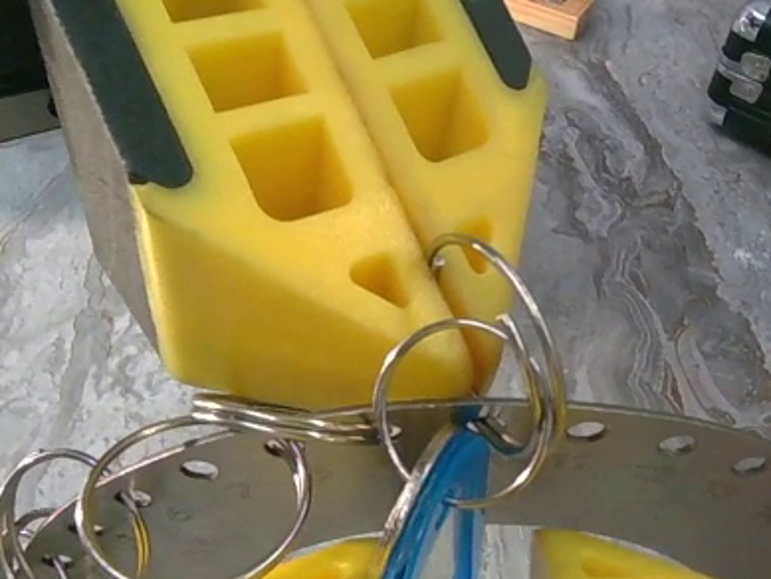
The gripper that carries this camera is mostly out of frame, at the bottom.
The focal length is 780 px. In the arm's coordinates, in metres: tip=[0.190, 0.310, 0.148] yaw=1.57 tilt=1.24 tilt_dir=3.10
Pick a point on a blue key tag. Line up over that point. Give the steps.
Blue key tag: pixel (429, 566)
Spot straight below the gripper: (463, 571)
Gap right in the picture ≈ -0.005 m
Gap up in the picture ≈ -0.005 m
Picture right, in the arm's axes = (cos(yaw), sin(yaw)) = (cos(1.57), sin(1.57)) = (0.001, 1.000)
Picture up, in the arm's axes = (-sin(yaw), cos(yaw)) = (-1.000, 0.001)
Move = gap right · picture right + gap up · picture up = -0.005 · (0.001, 1.000) + (-0.005) · (-1.000, 0.001) = (0.005, -0.005) m
Target = tip + move = (0.190, 0.310) + (0.005, -0.005) = (0.195, 0.305) m
Length of the move = √(0.005² + (-0.005)²) = 0.007 m
Lined up already (within 0.02 m)? 0.007 < 0.02, so yes
